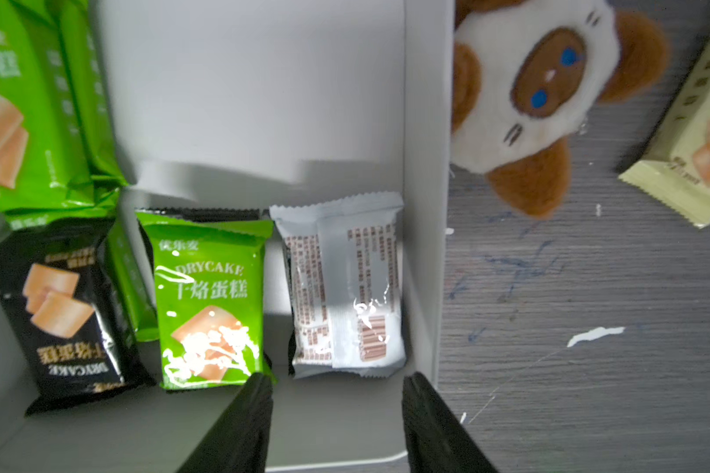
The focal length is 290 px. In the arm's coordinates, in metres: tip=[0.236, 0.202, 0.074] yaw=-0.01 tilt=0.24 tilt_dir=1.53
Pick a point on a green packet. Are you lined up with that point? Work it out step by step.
Green packet: pixel (207, 255)
Going straight down, the gripper lands at: (347, 324)
Error right in the image ≈ -0.055 m
Error up in the image ≈ 0.030 m
Image right, in the arm's axes = (cos(yaw), sin(yaw)) = (cos(-0.01), sin(-0.01)) = (1.000, -0.010)
Image up, in the arm's axes = (-sin(yaw), cos(yaw)) = (0.010, 1.000)
Move = error right · image right + error up · image up = -0.055 · (1.000, -0.010) + 0.030 · (0.010, 1.000) = (-0.055, 0.031) m
Goal = tip + move = (0.236, 0.202) + (-0.055, 0.031) = (0.181, 0.233) m
Length of the move = √((-0.055)² + 0.031²) = 0.063 m
Lined up (within 0.02 m)? 0.063 ≥ 0.02, so no
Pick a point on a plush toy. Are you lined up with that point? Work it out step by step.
Plush toy: pixel (548, 52)
Going straight down, the gripper lands at: (347, 324)
Error right in the image ≈ 0.067 m
Error up in the image ≈ 0.100 m
Image right, in the arm's axes = (cos(yaw), sin(yaw)) = (cos(-0.01), sin(-0.01)) = (1.000, -0.010)
Image up, in the arm's axes = (-sin(yaw), cos(yaw)) = (0.010, 1.000)
Move = error right · image right + error up · image up = 0.067 · (1.000, -0.010) + 0.100 · (0.010, 1.000) = (0.068, 0.099) m
Goal = tip + move = (0.236, 0.202) + (0.068, 0.099) = (0.304, 0.301) m
Length of the move = √(0.068² + 0.099²) = 0.120 m
Lined up (within 0.02 m)? 0.120 ≥ 0.02, so no
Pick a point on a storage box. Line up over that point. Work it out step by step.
Storage box: pixel (277, 63)
Going straight down, the gripper lands at: (347, 324)
Error right in the image ≈ -0.031 m
Error up in the image ≈ 0.103 m
Image right, in the arm's axes = (cos(yaw), sin(yaw)) = (cos(-0.01), sin(-0.01)) = (1.000, -0.010)
Image up, in the arm's axes = (-sin(yaw), cos(yaw)) = (0.010, 1.000)
Move = error right · image right + error up · image up = -0.031 · (1.000, -0.010) + 0.103 · (0.010, 1.000) = (-0.030, 0.103) m
Goal = tip + move = (0.236, 0.202) + (-0.030, 0.103) = (0.206, 0.305) m
Length of the move = √((-0.030)² + 0.103²) = 0.107 m
Lined up before moving (within 0.02 m)? 0.107 ≥ 0.02, so no
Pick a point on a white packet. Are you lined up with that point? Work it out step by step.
White packet: pixel (338, 235)
Going straight down, the gripper lands at: (347, 324)
Error right in the image ≈ -0.003 m
Error up in the image ≈ 0.037 m
Image right, in the arm's axes = (cos(yaw), sin(yaw)) = (cos(-0.01), sin(-0.01)) = (1.000, -0.010)
Image up, in the arm's axes = (-sin(yaw), cos(yaw)) = (0.010, 1.000)
Move = error right · image right + error up · image up = -0.003 · (1.000, -0.010) + 0.037 · (0.010, 1.000) = (-0.003, 0.037) m
Goal = tip + move = (0.236, 0.202) + (-0.003, 0.037) = (0.233, 0.239) m
Length of the move = √((-0.003)² + 0.037²) = 0.037 m
Lined up (within 0.02 m)? 0.037 ≥ 0.02, so no
